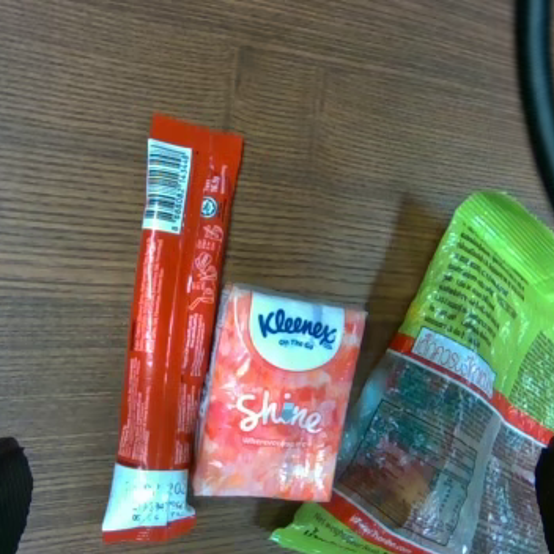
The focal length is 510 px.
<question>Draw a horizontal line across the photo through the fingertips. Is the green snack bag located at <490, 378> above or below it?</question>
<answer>Above.</answer>
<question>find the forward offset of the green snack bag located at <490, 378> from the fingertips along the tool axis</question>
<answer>Approximately 11 cm.</answer>
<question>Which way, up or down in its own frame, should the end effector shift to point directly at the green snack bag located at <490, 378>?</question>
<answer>Down.</answer>
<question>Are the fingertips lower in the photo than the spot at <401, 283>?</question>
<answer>Yes.</answer>
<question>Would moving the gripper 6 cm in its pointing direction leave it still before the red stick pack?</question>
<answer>Yes.</answer>
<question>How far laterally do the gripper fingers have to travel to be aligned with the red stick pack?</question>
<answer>Left by 3 cm.</answer>
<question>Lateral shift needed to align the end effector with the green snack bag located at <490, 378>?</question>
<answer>Right by 9 cm.</answer>
